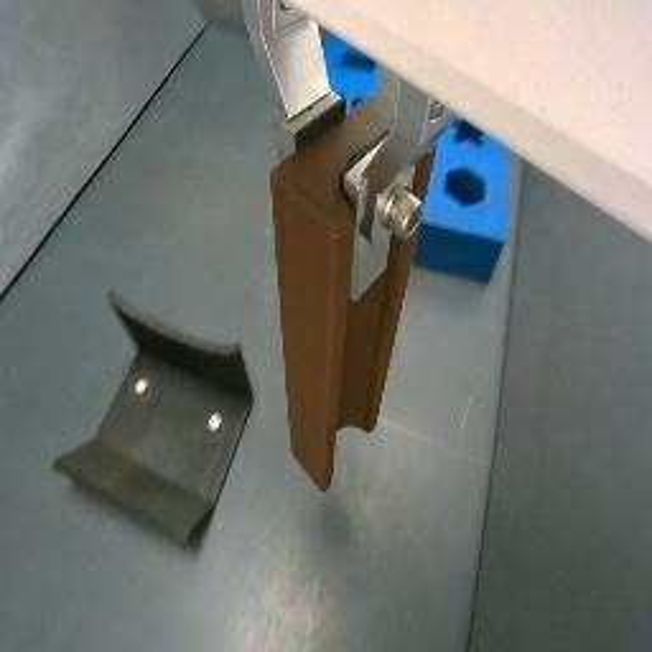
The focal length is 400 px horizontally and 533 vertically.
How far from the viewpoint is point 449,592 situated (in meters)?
0.295

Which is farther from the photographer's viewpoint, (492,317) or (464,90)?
(492,317)

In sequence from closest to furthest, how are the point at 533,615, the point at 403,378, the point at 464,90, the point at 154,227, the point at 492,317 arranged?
the point at 464,90 → the point at 533,615 → the point at 403,378 → the point at 492,317 → the point at 154,227

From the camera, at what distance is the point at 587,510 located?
25.8 centimetres

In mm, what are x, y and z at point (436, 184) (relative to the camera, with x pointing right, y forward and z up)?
(119, 400, 107)

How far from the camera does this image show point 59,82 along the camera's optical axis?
0.469 meters

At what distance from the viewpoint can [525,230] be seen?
424 mm

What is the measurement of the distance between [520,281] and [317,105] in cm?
33.5

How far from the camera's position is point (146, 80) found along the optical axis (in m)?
0.542

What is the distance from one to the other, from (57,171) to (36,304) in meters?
0.126

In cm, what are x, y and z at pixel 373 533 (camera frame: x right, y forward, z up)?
(4.3, 31.4, -12.4)

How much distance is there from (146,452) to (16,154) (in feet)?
1.001

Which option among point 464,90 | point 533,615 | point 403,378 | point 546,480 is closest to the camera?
point 464,90

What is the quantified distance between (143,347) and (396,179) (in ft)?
1.037

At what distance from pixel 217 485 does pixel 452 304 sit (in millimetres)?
257

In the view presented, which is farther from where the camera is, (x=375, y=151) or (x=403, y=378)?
(x=403, y=378)

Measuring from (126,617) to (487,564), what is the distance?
27.0cm

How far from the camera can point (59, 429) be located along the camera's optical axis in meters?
0.353

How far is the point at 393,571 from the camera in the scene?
0.990 ft

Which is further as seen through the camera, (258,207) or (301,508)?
(258,207)

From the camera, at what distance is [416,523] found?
1.037 ft

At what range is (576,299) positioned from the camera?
33.7cm

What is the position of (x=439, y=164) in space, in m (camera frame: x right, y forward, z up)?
(0.125, 0.411, 0.126)
